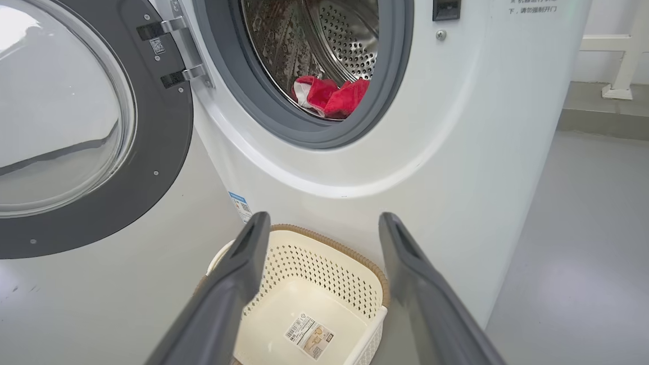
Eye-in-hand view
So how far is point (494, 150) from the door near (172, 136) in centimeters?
47.0
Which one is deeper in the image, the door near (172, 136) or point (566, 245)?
point (566, 245)
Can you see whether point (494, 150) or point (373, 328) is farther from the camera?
point (373, 328)
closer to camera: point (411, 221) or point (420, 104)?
point (420, 104)
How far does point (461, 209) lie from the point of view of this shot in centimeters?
31.1
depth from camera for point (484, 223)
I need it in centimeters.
30.4
